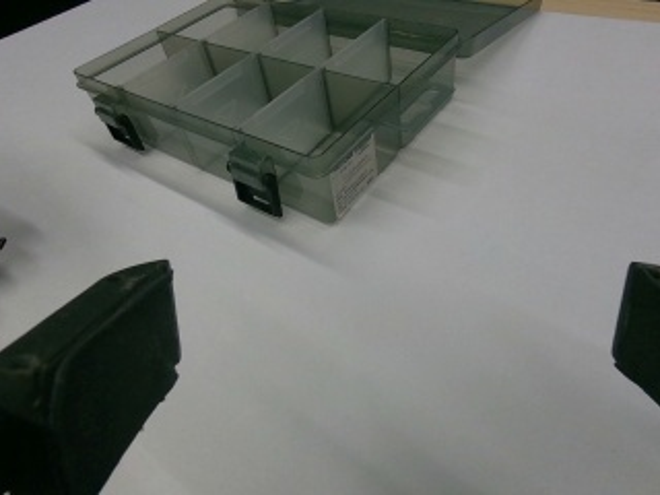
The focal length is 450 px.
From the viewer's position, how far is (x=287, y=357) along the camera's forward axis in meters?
0.173

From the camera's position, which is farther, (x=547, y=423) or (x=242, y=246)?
(x=242, y=246)

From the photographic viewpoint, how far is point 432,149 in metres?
0.242

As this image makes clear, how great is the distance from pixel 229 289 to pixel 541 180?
156mm

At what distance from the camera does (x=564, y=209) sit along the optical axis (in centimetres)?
19.8

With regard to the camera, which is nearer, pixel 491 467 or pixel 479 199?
pixel 491 467

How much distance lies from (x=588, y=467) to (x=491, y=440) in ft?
0.094

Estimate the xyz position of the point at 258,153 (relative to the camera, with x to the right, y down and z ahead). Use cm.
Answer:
(-3.2, -4.2, 20.2)

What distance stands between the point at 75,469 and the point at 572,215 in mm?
201

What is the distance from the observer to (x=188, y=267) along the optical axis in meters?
0.213

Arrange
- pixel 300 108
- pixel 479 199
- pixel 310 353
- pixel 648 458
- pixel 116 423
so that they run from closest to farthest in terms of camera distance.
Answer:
1. pixel 116 423
2. pixel 648 458
3. pixel 310 353
4. pixel 479 199
5. pixel 300 108

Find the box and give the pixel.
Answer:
(269,93)

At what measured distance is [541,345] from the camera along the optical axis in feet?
0.519

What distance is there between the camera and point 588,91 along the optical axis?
0.255 m

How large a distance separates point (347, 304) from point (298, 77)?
13.6 cm

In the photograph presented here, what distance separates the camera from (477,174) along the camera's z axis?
0.733 feet

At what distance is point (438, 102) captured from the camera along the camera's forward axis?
0.815 ft

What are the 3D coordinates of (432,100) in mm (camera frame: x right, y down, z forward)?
(55, -80, 239)
